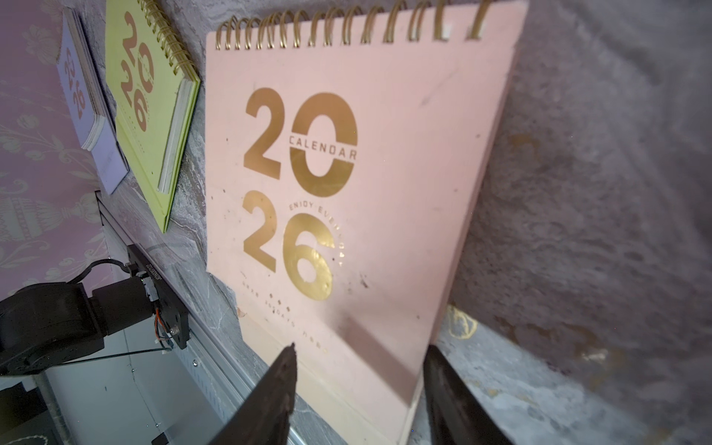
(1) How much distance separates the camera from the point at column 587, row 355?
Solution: 0.089 m.
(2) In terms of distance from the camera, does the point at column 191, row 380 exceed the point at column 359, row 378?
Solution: Yes.
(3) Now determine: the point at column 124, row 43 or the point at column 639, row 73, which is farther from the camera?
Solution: The point at column 124, row 43.
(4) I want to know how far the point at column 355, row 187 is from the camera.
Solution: 0.093 m.
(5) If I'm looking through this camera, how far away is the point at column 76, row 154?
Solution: 0.490 m.
